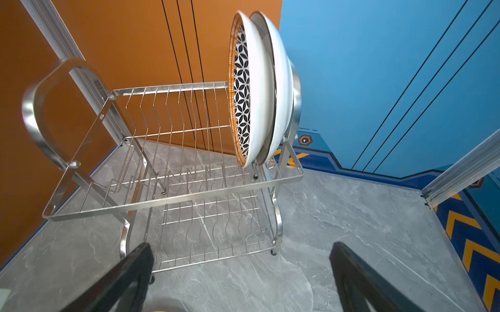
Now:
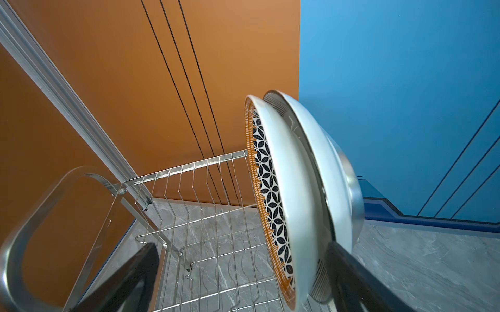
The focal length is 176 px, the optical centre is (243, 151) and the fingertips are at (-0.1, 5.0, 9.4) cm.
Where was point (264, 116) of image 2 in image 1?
[248, 28]
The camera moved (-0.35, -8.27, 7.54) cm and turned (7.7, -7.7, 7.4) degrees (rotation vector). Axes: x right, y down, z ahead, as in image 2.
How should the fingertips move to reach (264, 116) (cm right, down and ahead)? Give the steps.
Same point in image 1: (248, 28)
Lens distortion: small, but non-square pixels can throw off triangulation
Depth ≈ 12.9 cm
Right of the camera ≈ 1.5 cm
Down from the camera ≈ -2.4 cm
Offset = (right, down, depth) − fingertips = (1.5, -2.4, 12.9) − (-0.1, 5.0, 9.4) = (1.6, -7.4, 3.5) cm
Is that point where the fingertips would close? no
